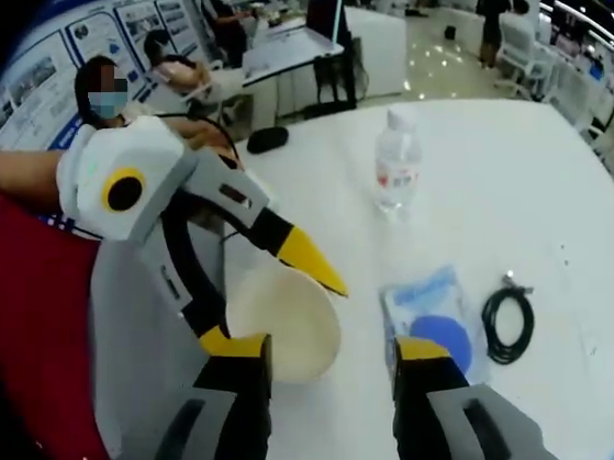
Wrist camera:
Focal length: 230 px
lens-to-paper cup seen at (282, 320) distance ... 12 cm
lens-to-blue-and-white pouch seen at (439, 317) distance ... 25 cm
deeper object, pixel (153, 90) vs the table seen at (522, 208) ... pixel (153, 90)
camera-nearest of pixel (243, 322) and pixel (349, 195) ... pixel (243, 322)
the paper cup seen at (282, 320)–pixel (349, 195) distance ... 30 cm
